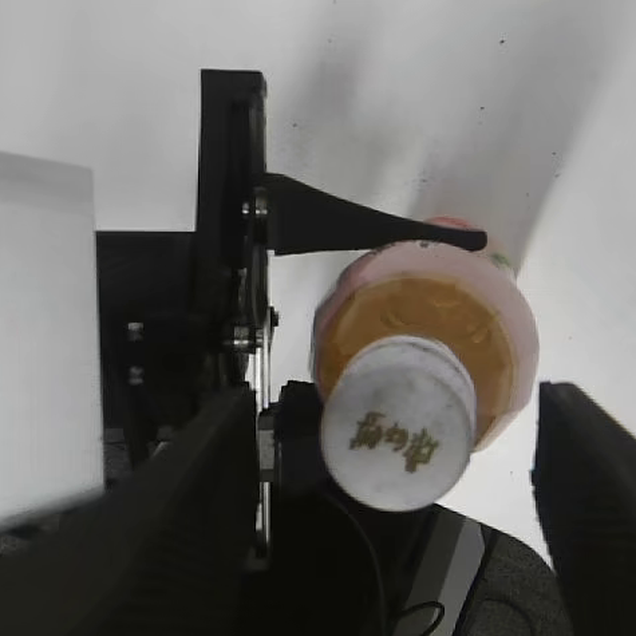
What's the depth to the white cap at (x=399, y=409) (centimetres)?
12.3
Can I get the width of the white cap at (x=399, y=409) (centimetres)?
2.9
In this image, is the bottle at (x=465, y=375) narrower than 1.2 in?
Nope.
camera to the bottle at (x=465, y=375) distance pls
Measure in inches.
5.2
